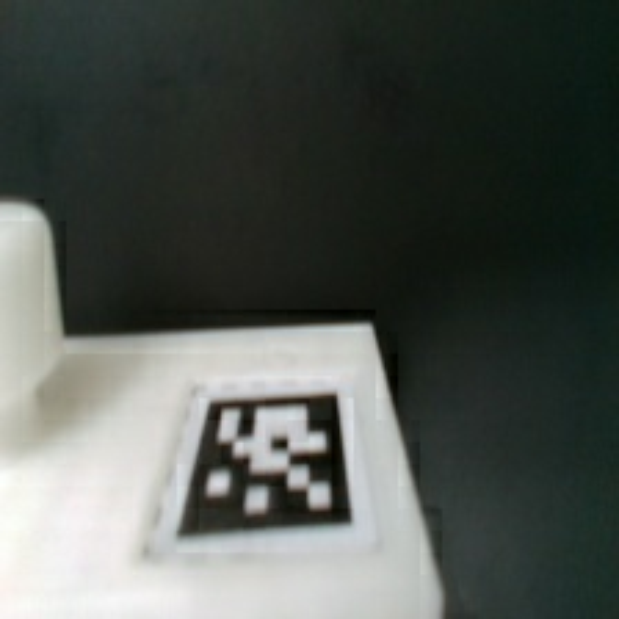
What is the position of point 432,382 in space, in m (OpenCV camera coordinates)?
(0.026, 0.010, 0.096)

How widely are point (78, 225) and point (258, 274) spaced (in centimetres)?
3.6

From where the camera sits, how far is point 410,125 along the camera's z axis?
3.46 inches

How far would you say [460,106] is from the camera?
0.288 ft

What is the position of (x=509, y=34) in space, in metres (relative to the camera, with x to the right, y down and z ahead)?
(0.039, -0.030, 0.086)

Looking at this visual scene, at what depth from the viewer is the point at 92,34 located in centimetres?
8.2

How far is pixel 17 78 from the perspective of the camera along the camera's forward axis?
0.08 meters

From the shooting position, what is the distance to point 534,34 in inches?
3.41

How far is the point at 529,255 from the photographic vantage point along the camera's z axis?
0.09 metres

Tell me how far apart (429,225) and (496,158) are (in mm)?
15

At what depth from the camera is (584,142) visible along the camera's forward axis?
90mm

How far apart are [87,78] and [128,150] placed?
0.01 m

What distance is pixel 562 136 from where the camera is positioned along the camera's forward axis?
90 mm

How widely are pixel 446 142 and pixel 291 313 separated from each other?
0.123ft

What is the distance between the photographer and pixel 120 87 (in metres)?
0.08

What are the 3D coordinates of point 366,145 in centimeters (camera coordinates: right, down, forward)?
(1.1, -1.8, 8.8)
